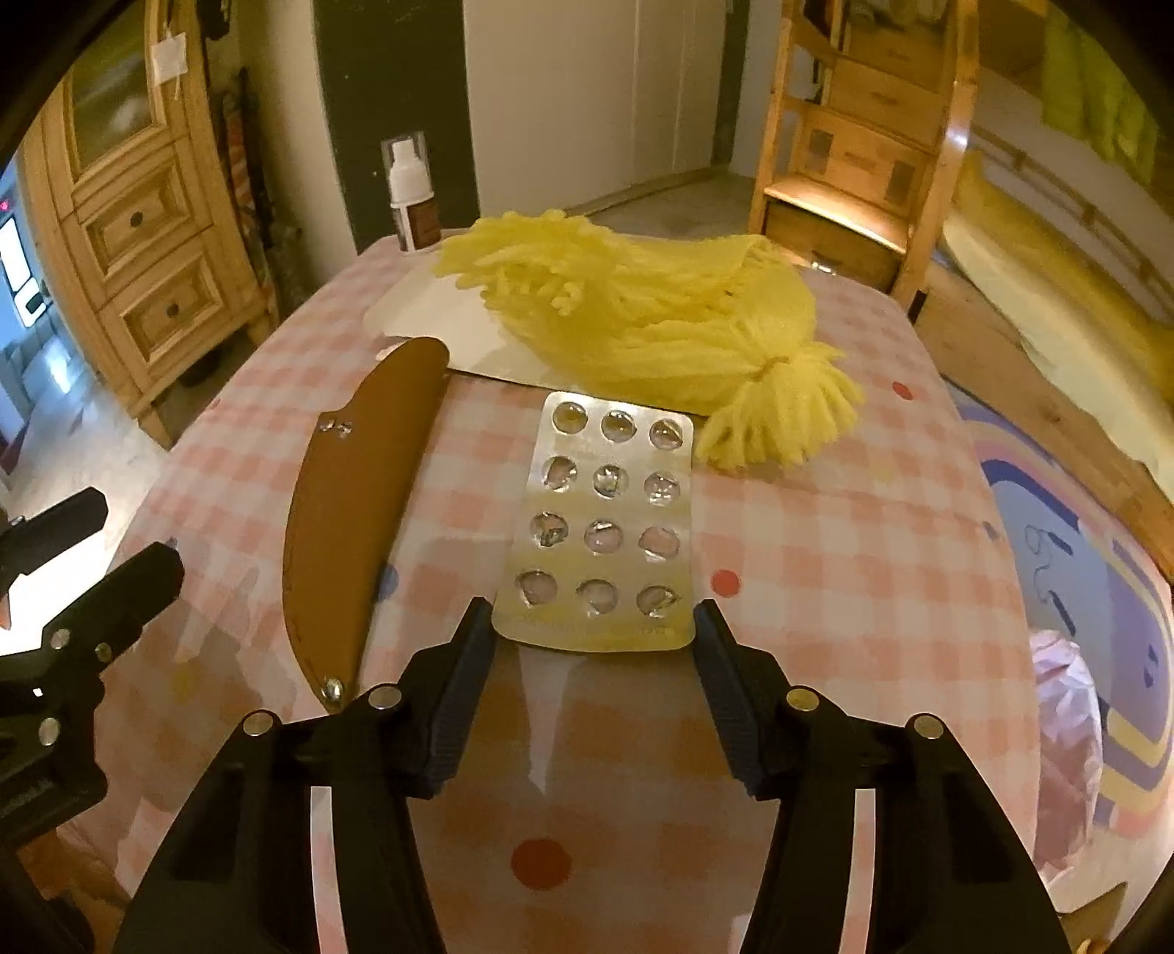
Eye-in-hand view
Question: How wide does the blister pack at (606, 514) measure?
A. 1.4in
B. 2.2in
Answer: B.

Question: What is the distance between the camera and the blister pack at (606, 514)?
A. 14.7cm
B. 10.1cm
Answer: A.

